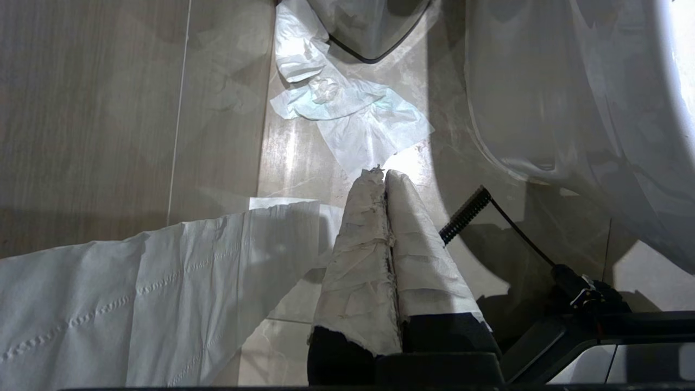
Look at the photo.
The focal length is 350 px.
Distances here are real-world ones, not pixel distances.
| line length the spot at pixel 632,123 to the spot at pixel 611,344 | 25.0 centimetres |
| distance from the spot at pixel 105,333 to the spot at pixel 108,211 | 17.9 centimetres |
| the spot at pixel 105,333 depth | 11.4 centimetres |
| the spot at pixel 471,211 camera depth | 61.1 centimetres |
